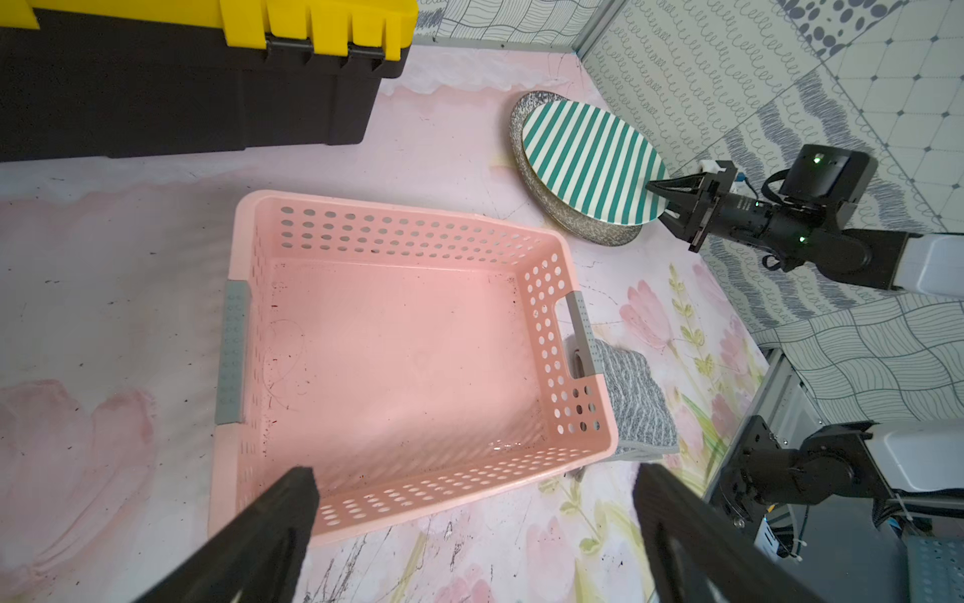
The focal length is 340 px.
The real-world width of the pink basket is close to 29.5 centimeters.
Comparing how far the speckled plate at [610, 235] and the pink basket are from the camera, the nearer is the pink basket.
